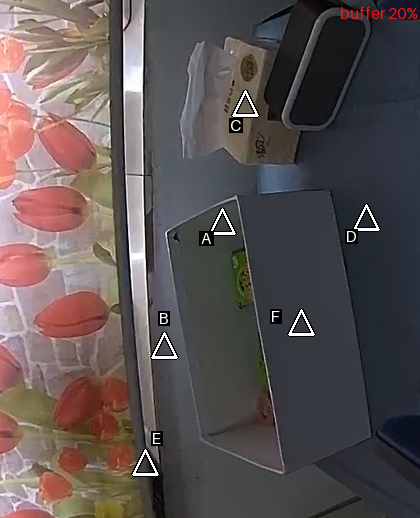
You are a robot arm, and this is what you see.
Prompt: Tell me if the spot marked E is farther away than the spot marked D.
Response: yes

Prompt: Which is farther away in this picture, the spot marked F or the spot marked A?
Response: Of the spot marked F and the spot marked A, the more distant from the viewpoint is the spot marked A.

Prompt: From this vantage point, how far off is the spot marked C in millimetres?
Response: The distance between the lens and the spot marked C is 525 millimetres.

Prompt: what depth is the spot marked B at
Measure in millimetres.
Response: From the viewpoint of this photo, the spot marked B is 763 millimetres away.

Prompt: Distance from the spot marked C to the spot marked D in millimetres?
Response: Going straight from the spot marked D to the spot marked C covers 180 millimetres.

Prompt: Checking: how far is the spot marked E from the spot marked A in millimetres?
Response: From the spot marked E to the spot marked A it is 394 millimetres.

